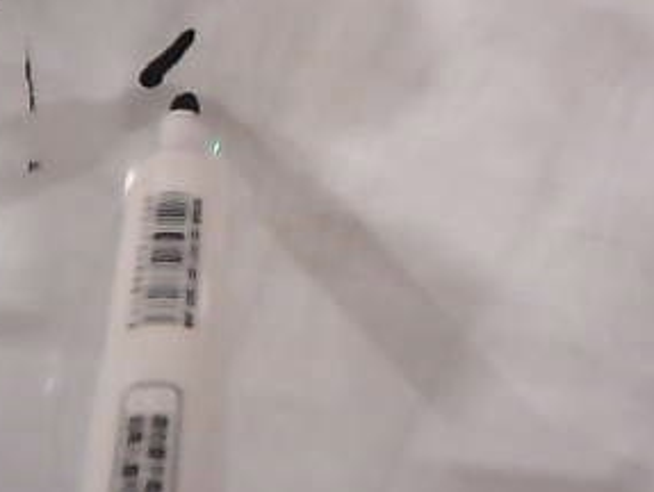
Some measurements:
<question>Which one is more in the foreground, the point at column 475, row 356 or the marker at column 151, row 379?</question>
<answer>the marker at column 151, row 379</answer>
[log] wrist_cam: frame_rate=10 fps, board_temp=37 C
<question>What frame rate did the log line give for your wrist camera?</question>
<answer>10 fps</answer>
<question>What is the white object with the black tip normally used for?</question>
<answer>Writing or drawing</answer>
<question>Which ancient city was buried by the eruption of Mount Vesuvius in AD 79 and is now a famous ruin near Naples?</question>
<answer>Pompeii</answer>
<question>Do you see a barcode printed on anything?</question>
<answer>Yes, there is a barcode on the white barrel.</answer>
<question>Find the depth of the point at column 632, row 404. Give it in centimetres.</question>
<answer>20.2 centimetres</answer>
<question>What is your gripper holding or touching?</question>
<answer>Can't tell, no gripper is in view</answer>
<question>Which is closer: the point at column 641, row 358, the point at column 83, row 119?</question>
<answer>the point at column 83, row 119</answer>
